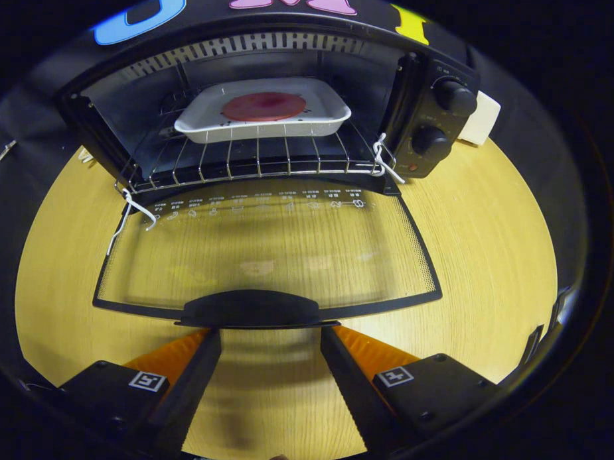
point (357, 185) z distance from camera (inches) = 8
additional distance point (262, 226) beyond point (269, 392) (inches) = 3
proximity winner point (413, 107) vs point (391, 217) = point (413, 107)
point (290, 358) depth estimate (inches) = 6
